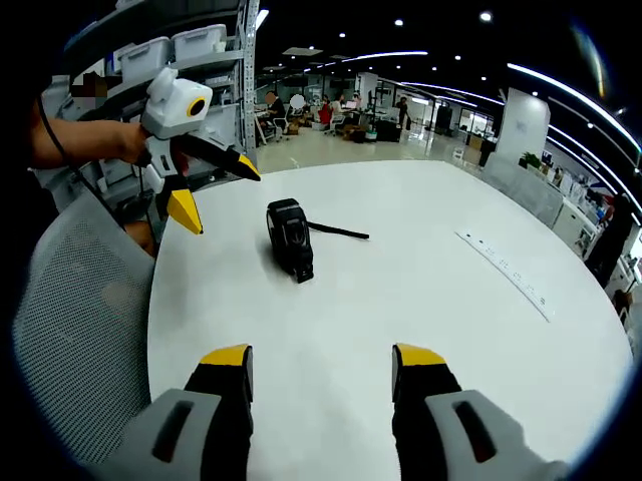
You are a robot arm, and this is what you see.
Q1. distance from camera to the spot at pixel (x=450, y=132)?
A1. The depth is 4393 millimetres.

Q2. Where along the depth axis is the spot at pixel (x=344, y=82), counting from the camera?
A2. Its depth is about 4723 millimetres.

Q3. Is the spot at pixel (x=452, y=233) nearer to the camera than the spot at pixel (x=262, y=155), or the other way round?
A3. It's the spot at pixel (x=452, y=233).

Q4. How far away from the viewer does the spot at pixel (x=411, y=190) sit?
A4. I'd say 551 millimetres.

Q5. the depth at the spot at pixel (x=254, y=409)?
A5. About 151 millimetres from the camera.

Q6. Please determine how far apart the spot at pixel (x=344, y=82) and the spot at pixel (x=450, y=132) are.
A6. It comes to 3299 millimetres.

Q7. distance from camera to the spot at pixel (x=254, y=300)?
A7. 256 millimetres or so.

Q8. What is the Euclidean distance between the spot at pixel (x=452, y=233) and the spot at pixel (x=411, y=190)?
A8. It's about 204 millimetres.

